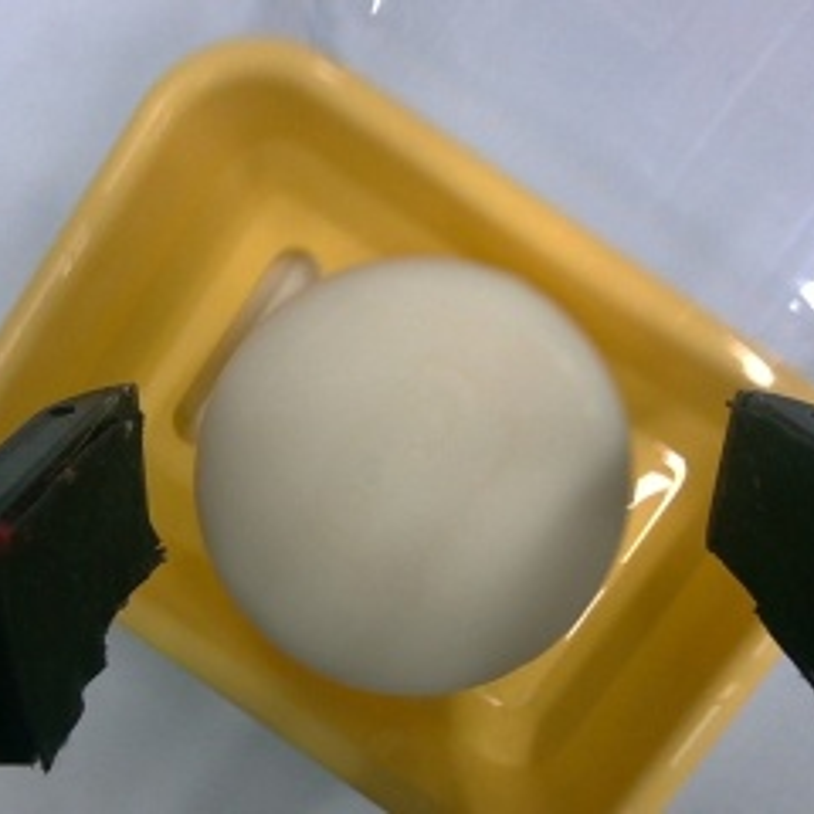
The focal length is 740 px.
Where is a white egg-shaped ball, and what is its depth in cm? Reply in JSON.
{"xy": [415, 476], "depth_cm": 9.8}
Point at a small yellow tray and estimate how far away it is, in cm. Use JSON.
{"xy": [66, 306], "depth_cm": 11.8}
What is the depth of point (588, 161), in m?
0.140
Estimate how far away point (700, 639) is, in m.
0.122
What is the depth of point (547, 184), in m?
0.141
